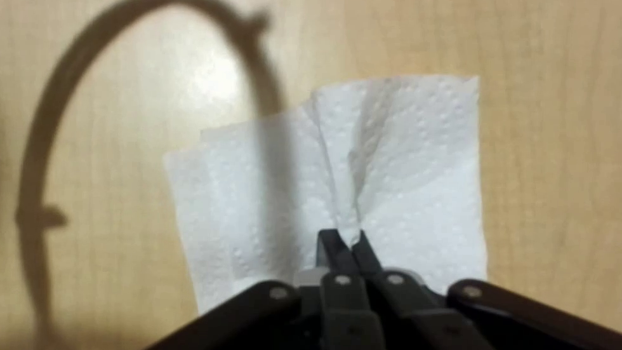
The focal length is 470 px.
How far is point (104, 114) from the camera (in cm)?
18.5
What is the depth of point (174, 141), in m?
0.18
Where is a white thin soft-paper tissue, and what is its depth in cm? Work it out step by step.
Position in the image: (356, 162)
Edge pixels: (175, 204), (478, 179)
Apparent size = sqrt((478 - 175)^2 + (204 - 179)^2) = 304 px
Physical size: about 11.2 cm
Depth = focal length * physical size / apparent size = 470 * 11.2 / 304 = 17.3 cm
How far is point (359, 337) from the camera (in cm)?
9.6
